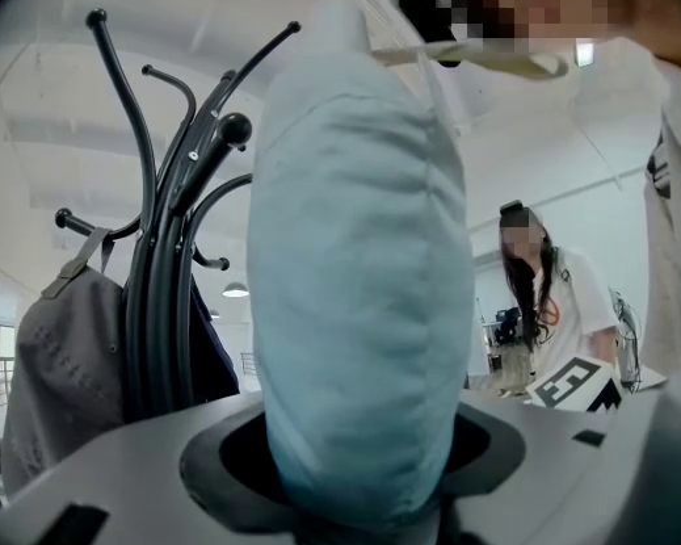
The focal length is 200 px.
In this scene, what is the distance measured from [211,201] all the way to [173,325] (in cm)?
13.8

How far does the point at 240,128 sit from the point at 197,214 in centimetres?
12.6

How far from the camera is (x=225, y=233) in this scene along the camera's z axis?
12.242 feet

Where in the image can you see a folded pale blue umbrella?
(356, 290)

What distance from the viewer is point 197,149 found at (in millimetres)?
187

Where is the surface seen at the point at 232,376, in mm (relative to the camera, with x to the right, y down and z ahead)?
(-124, 116, 195)

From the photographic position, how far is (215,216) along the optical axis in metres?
3.31

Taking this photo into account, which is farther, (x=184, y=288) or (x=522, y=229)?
(x=522, y=229)

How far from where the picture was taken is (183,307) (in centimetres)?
15.6

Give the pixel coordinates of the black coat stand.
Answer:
[160,290]

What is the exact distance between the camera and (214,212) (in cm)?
323.6

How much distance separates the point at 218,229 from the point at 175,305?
423.9cm

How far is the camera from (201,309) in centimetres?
19.3

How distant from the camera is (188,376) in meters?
0.14

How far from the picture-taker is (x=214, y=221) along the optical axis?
11.224 ft

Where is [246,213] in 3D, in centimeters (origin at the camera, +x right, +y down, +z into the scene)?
(-173.2, -109.1, 343.2)

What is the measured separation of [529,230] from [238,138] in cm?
98.6

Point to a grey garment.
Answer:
(61, 369)

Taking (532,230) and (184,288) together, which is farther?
(532,230)
